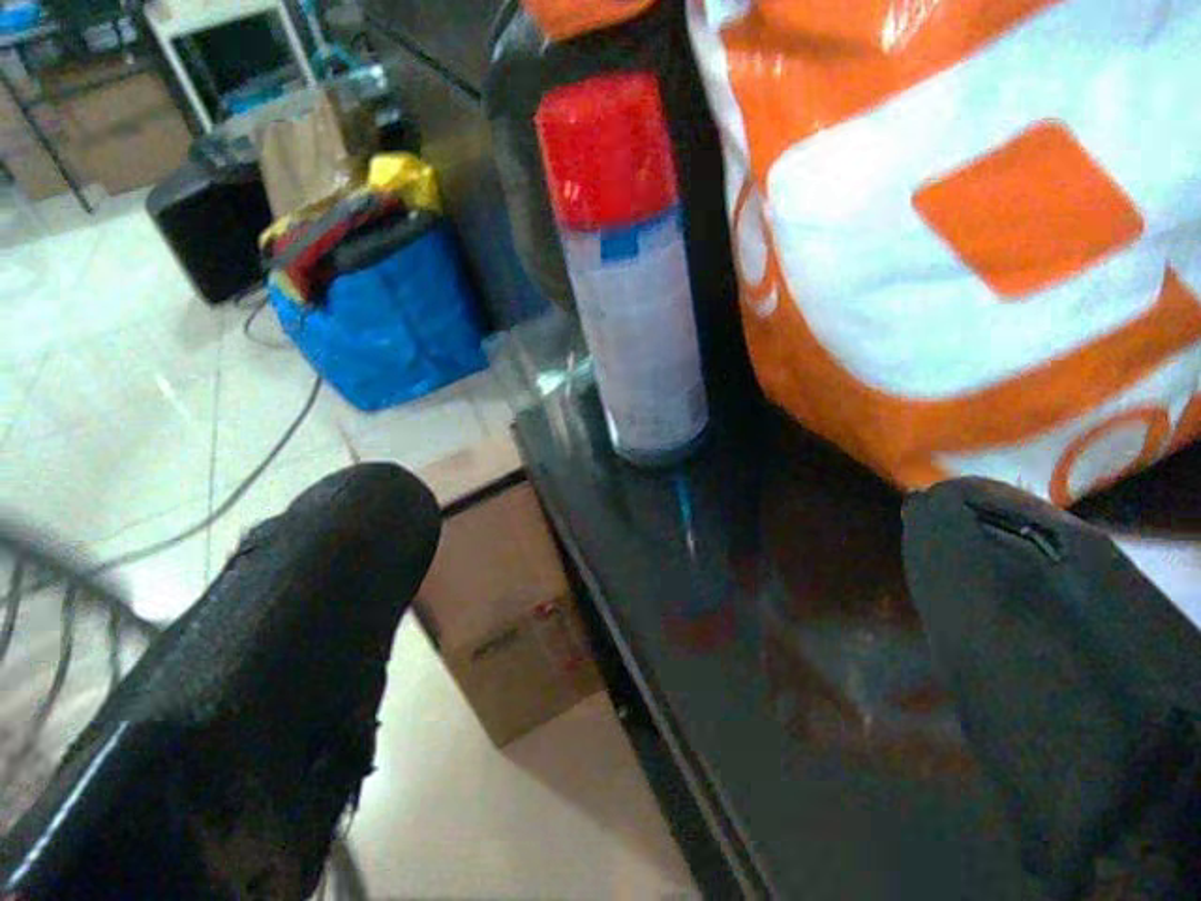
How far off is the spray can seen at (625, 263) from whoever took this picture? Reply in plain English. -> The camera is separated from the spray can seen at (625, 263) by 35.3 cm.
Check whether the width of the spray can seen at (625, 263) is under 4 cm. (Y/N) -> N
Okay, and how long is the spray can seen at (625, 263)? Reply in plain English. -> The estimate for the length of the spray can seen at (625, 263) is 19.5 cm.
